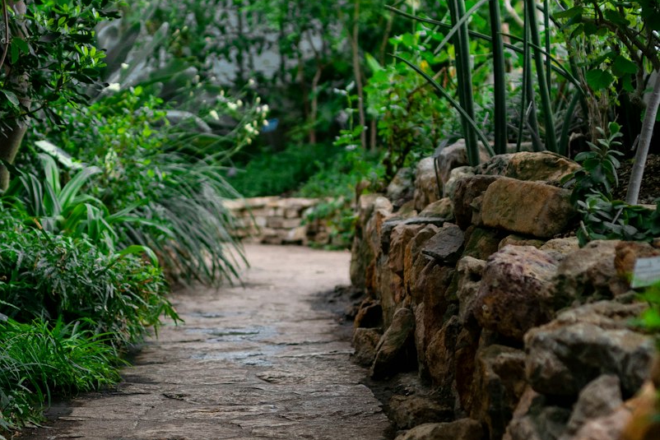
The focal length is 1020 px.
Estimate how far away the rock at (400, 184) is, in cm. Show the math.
Opposite edges: (413, 170), (391, 203)
Real size ≈ 21.8 cm
Apparent size = sqrt((413 - 391)^2 + (203 - 170)^2) = 40 px
Distance from the camera = focal length * real size / apparent size = 1020 * 21.8 / 40 = 555.9 cm
